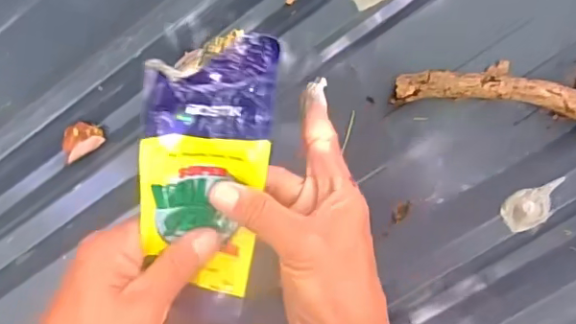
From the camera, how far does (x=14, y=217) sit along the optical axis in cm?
56.0

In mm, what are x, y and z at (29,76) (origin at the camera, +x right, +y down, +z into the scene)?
(-259, -86, 542)

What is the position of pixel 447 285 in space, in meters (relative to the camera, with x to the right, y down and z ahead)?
(0.151, 0.117, 0.513)

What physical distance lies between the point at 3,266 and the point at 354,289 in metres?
0.428

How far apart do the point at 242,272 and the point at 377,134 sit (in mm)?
233

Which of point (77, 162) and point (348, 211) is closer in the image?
point (348, 211)

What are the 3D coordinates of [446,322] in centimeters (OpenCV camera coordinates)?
(15.1, 15.3, 51.7)

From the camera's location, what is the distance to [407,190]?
0.511 metres

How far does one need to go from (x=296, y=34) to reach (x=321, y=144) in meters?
0.176

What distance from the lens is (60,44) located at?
533mm

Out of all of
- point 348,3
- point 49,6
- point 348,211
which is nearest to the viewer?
point 348,211

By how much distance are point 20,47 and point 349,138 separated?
0.342 meters

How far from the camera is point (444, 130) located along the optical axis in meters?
0.501

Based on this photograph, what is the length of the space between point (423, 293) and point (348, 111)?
18.6 centimetres

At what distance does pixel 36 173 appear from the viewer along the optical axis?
54.5 cm

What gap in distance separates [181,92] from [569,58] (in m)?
0.359

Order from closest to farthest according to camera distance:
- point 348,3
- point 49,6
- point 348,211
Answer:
point 348,211 → point 348,3 → point 49,6

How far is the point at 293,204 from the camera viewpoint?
328 mm

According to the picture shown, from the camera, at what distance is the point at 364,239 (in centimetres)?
31.1

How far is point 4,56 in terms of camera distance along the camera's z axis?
54.8 centimetres

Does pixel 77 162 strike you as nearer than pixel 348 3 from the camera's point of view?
No

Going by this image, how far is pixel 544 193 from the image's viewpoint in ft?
1.534
